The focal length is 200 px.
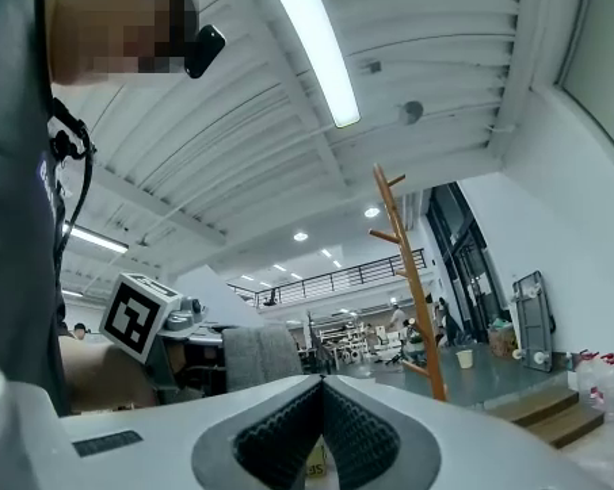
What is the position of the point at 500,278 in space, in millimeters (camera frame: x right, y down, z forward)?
(2920, 391, 2301)

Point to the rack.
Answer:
[414, 288]

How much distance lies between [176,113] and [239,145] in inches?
23.60

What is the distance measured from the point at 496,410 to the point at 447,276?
4.990 metres

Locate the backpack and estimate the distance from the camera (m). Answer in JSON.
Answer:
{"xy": [258, 353], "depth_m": 0.179}

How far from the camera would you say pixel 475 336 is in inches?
156.34

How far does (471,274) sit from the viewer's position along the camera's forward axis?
12.907ft

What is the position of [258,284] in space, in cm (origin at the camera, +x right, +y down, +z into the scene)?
(-150.6, 119.4, 614.5)

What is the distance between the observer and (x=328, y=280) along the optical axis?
19.508 ft

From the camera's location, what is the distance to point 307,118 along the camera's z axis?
153.2 centimetres

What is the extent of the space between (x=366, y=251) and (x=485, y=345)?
4004 mm

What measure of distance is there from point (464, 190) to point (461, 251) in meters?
1.976

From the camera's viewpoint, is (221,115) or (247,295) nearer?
(221,115)

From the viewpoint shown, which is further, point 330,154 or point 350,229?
point 350,229

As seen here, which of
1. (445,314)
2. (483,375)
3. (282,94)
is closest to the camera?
(282,94)

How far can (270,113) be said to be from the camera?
1.582 m

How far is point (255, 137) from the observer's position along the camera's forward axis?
1.763 metres

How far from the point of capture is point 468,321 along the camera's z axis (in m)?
4.391

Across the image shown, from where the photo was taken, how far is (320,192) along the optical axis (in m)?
2.495
